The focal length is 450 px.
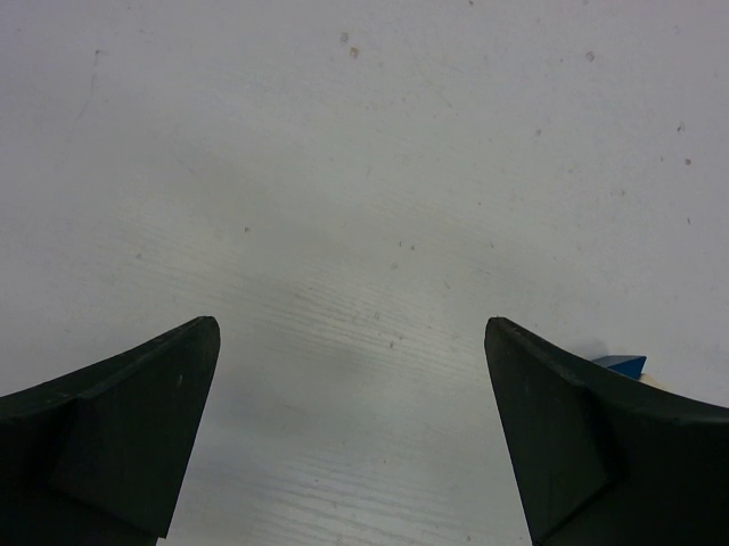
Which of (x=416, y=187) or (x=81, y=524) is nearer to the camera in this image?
(x=81, y=524)

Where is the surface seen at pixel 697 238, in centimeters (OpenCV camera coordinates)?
(23.7, -2.8, 31.9)

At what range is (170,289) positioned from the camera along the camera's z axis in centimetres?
22.3

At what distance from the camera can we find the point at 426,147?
0.274 meters

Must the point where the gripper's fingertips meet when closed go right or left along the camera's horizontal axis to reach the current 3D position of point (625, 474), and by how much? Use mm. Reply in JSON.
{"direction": "right", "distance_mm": 50}

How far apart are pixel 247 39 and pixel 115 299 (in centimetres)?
16.4

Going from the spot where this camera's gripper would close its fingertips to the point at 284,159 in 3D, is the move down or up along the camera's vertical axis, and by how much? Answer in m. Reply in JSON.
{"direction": "up", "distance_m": 0.090}

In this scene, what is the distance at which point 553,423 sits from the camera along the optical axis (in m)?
0.098

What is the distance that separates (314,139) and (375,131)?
0.037 meters

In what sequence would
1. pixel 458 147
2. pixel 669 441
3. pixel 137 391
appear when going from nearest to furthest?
1. pixel 669 441
2. pixel 137 391
3. pixel 458 147

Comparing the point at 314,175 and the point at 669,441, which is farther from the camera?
the point at 314,175

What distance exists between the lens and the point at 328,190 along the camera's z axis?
0.253 meters

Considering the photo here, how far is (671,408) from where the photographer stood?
71mm

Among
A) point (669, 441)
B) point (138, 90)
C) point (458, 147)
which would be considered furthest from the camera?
point (458, 147)

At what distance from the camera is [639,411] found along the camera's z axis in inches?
2.73

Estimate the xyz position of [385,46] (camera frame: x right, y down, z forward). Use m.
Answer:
(0.009, -0.146, 0.279)

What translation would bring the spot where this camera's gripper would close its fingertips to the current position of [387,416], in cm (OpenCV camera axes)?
(1.7, 5.2, 9.2)

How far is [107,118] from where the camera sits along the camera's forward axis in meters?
0.229

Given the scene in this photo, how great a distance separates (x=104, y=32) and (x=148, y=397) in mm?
228

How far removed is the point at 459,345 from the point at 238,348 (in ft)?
0.403

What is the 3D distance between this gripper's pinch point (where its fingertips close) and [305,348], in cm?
9.2

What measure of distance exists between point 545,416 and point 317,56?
9.59 inches

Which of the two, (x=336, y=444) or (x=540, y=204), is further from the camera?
(x=540, y=204)

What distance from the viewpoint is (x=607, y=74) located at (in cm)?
32.3

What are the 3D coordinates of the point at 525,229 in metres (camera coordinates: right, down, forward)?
(0.098, -0.030, 0.282)

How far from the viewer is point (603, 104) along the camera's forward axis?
317 mm

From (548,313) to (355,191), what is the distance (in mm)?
141
